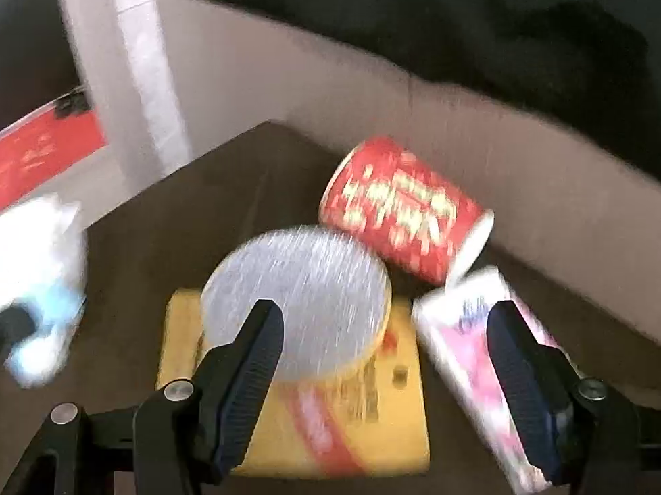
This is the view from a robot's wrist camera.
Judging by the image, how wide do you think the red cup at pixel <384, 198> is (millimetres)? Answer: 58
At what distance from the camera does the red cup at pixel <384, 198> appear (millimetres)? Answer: 234
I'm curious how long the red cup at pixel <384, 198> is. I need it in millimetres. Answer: 94
